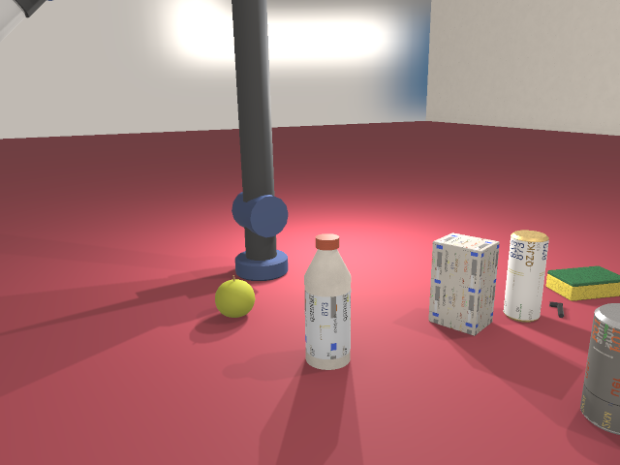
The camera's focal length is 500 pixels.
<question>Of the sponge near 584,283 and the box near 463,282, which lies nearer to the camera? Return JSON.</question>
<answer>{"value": "box"}</answer>
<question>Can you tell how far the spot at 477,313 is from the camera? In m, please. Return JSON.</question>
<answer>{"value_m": 0.720}</answer>
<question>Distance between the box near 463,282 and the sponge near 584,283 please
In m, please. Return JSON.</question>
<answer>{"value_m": 0.263}</answer>
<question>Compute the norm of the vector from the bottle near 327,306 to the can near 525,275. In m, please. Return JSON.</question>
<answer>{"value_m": 0.325}</answer>
